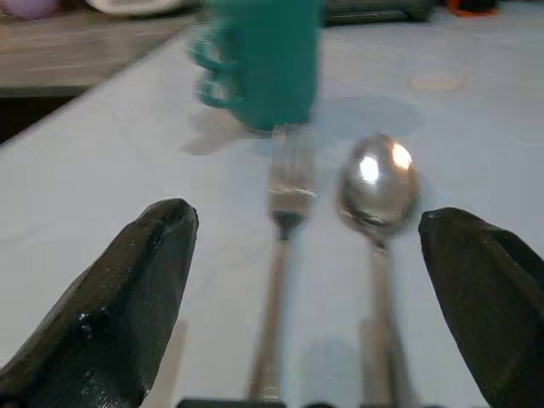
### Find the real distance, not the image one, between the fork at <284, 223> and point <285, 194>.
2.4 centimetres

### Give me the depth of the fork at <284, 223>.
17.8 centimetres

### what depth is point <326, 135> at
24.7 centimetres

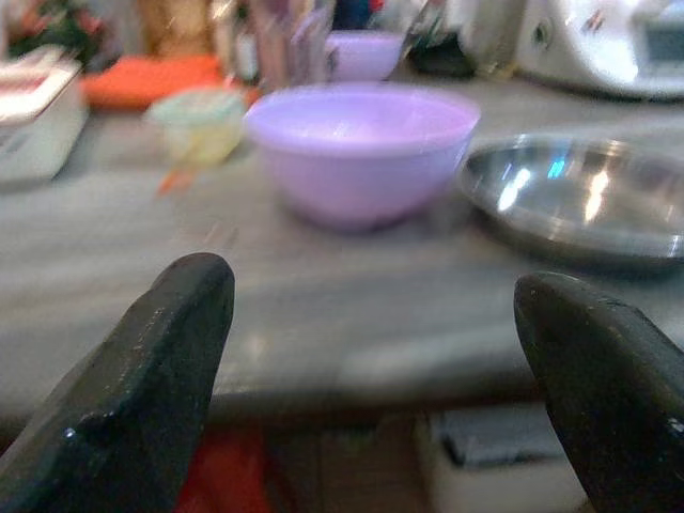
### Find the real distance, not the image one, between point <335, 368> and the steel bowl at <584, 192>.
22.0 centimetres

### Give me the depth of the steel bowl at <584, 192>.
29.1 centimetres

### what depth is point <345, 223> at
26.0 centimetres

